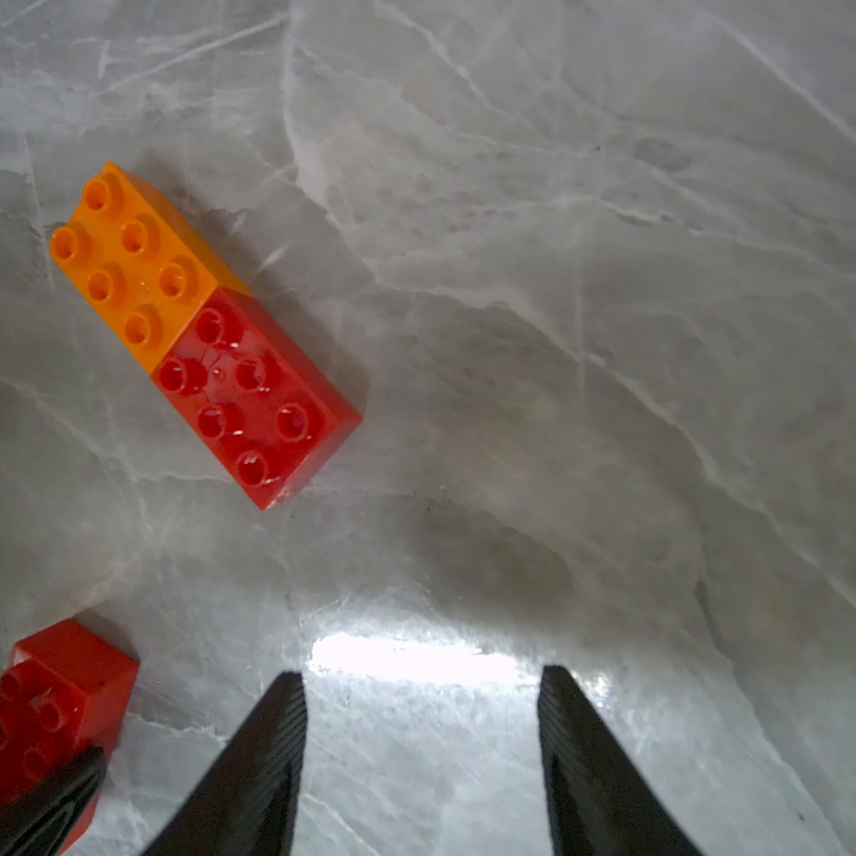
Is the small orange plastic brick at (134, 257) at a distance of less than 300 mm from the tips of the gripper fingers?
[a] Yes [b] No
a
